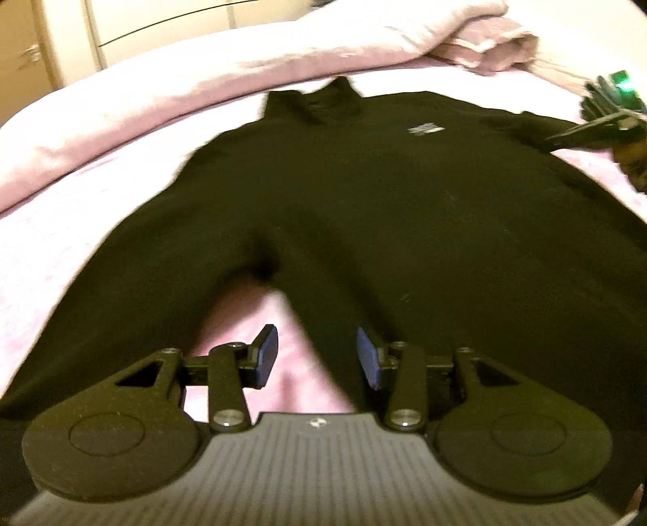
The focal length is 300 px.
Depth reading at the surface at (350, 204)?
26.6 cm.

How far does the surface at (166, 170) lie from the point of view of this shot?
38.5 cm.

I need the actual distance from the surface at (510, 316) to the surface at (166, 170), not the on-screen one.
44.1 cm.

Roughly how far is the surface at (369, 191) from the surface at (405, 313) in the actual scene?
14.0 cm.

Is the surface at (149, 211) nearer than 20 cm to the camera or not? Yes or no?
No.

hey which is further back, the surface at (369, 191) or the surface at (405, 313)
The surface at (369, 191).

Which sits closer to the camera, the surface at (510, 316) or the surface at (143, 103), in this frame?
The surface at (510, 316).

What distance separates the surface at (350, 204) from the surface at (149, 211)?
20.9 cm.

